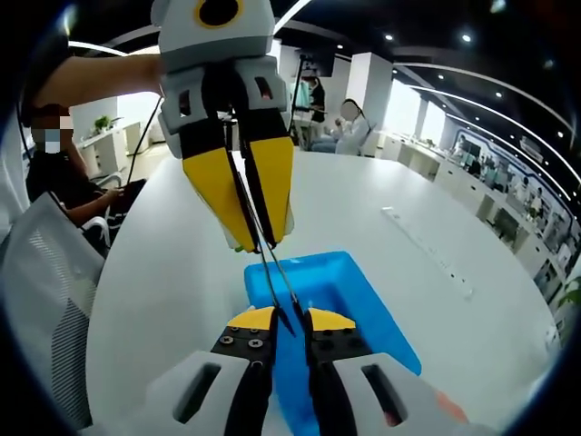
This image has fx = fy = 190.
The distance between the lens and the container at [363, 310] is 18.3 cm.
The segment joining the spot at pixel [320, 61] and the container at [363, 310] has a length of 192.4 cm.
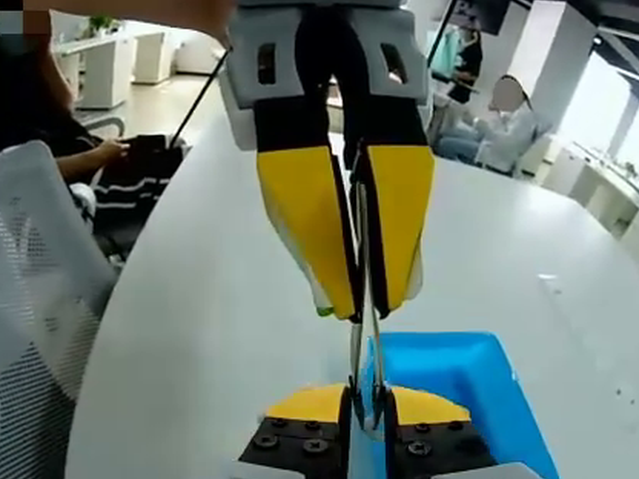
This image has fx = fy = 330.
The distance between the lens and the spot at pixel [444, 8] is 143.1 cm.
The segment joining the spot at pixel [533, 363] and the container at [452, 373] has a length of 12.3 cm.
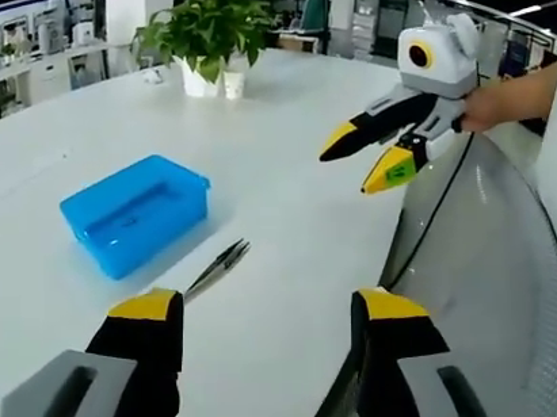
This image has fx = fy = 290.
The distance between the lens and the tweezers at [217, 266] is 30.5 cm.
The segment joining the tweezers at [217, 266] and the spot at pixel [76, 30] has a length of 356.7 cm.
